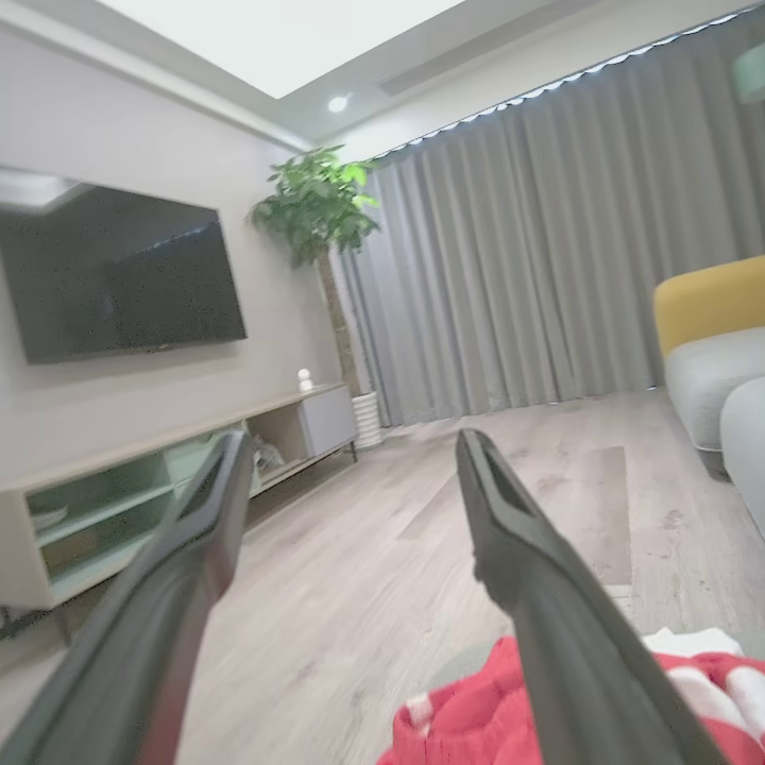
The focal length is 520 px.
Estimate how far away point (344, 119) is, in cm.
377.7
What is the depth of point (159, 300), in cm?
235.9
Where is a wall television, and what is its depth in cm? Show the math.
Location: (116, 271)
Edges: (103, 185), (124, 354)
Size in pixels = √((124 − 103)² + (354 − 185)²) = 170 px
Real size ≈ 74.0 cm
Depth = focal length × real size ÷ size in pixels = 520 × 74.0 ÷ 170 = 226.4 cm
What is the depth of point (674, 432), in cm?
221.4
